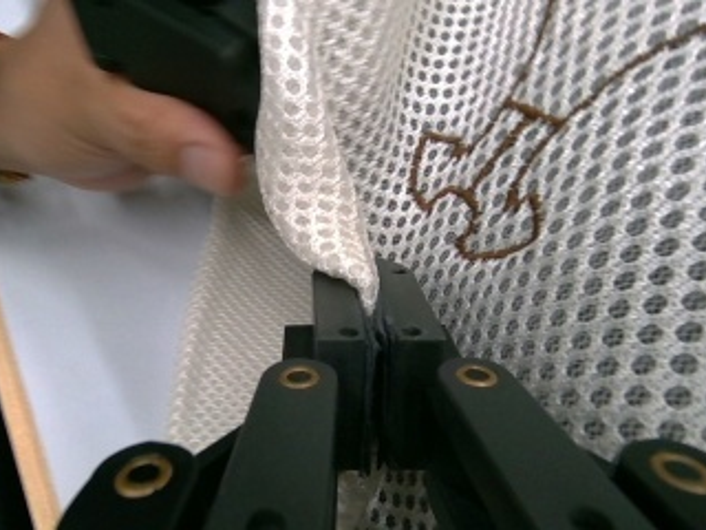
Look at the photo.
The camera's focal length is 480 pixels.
Between the surface at (173, 91) and the surface at (140, 409), which is nearer the lens? surface at (173, 91)
How distant is the surface at (583, 495) from the surface at (157, 378)? [cm] 17.9
Hey, which is nearer the camera, the surface at (98, 171) or the surface at (583, 495)? surface at (583, 495)
Report the depth difference of the surface at (234, 193) with respect to the surface at (290, 210). [cm] 4.9
distance from camera to the surface at (157, 378)? [cm] 19.2
